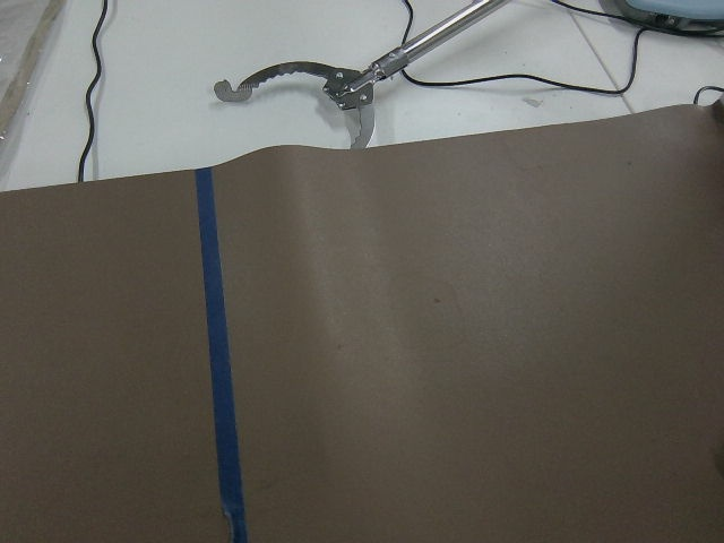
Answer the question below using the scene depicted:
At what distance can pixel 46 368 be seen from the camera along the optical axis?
26.6cm

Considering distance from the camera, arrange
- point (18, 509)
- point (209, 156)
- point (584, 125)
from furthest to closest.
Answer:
point (209, 156) > point (584, 125) > point (18, 509)

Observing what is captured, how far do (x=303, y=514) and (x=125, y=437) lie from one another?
0.09 m

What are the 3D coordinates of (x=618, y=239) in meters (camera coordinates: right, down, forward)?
(0.158, -0.022, 0.324)

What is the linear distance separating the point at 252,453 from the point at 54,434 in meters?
0.10

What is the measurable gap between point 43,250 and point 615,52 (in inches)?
22.90

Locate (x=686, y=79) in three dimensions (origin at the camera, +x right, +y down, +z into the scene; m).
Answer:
(0.345, -0.208, 0.558)

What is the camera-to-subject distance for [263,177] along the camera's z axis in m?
0.33

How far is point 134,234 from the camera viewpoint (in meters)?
0.31

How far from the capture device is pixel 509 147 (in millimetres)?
355

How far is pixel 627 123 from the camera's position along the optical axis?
0.37 metres

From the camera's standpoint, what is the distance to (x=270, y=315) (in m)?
0.29

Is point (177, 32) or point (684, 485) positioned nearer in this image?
point (684, 485)

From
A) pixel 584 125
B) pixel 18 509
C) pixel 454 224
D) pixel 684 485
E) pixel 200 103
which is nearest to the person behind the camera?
pixel 18 509

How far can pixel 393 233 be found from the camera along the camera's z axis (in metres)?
0.32

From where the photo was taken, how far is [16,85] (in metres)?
0.49

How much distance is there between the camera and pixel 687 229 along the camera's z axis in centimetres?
33.1

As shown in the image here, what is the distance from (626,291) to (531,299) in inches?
2.29

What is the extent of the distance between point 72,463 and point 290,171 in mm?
197

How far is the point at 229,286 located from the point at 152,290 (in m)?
0.04

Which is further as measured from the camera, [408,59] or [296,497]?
[408,59]

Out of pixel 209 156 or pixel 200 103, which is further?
pixel 200 103

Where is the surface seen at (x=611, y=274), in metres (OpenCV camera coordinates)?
(0.147, 0.000, 0.312)
